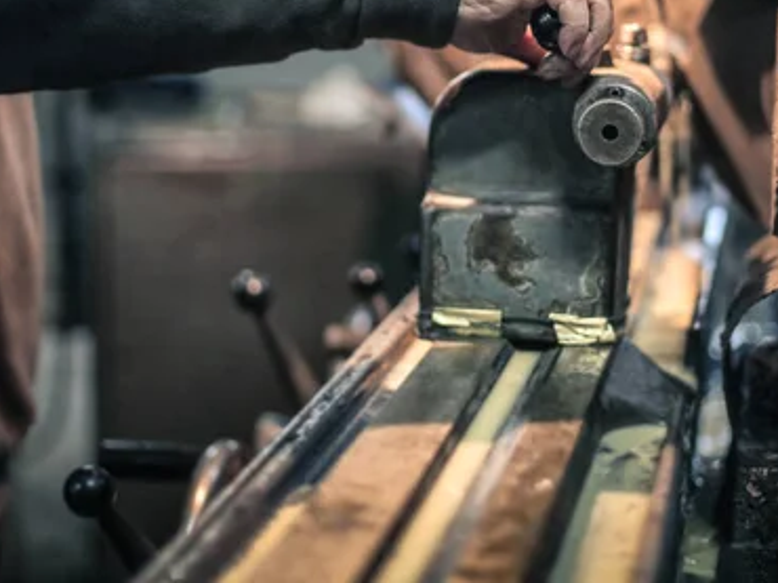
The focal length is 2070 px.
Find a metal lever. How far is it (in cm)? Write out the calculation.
Position in the image: (276, 346)
Edges: (240, 272), (308, 400)
Size in pixels = √((308 − 240)² + (400 − 272)²) = 145 px
True size ≈ 11.0 cm
Distance from the camera = focal length × true size / size in pixels = 2070 × 11.0 / 145 = 157.0 cm
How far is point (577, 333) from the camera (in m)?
1.145
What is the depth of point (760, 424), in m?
1.121
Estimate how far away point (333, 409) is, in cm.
104.9
